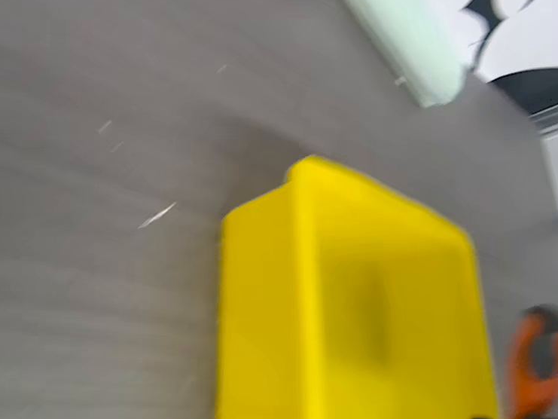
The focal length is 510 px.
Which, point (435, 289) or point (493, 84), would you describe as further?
point (493, 84)

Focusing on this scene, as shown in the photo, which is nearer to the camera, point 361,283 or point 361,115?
point 361,283

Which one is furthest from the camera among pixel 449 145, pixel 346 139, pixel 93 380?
pixel 449 145

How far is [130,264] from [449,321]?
0.218 metres

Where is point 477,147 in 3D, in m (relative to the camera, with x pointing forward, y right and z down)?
(0.710, 0.254, -0.079)

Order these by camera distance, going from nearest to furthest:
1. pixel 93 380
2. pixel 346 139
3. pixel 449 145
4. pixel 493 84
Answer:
1. pixel 93 380
2. pixel 346 139
3. pixel 449 145
4. pixel 493 84

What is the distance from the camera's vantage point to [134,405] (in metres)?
0.255

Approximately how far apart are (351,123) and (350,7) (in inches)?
5.65

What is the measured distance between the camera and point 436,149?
0.616 metres

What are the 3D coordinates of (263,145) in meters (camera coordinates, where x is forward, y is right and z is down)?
(0.386, -0.014, -0.047)

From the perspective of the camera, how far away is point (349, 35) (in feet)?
1.775

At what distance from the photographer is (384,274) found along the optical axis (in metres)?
0.409

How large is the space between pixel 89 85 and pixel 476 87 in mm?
643

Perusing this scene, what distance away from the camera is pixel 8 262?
224 millimetres

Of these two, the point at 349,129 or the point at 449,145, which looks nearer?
the point at 349,129

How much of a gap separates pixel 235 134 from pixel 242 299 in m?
0.124

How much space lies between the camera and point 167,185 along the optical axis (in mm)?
306

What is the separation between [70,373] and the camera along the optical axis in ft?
0.768

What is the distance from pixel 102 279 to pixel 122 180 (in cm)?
5.6

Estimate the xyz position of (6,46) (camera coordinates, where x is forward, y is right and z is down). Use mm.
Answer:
(248, -147, -82)

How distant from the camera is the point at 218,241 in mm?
325

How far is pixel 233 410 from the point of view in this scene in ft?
0.907

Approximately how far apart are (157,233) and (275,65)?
0.653 ft
